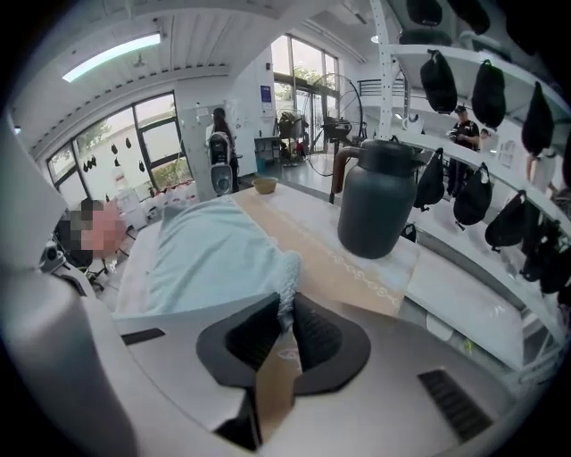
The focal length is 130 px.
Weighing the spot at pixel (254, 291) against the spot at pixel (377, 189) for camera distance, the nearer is the spot at pixel (377, 189).
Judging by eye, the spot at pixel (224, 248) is 31.6 centimetres from the camera.
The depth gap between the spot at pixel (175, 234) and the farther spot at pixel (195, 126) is 150.9 centimetres.
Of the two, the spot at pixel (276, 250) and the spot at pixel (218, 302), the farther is the spot at pixel (276, 250).
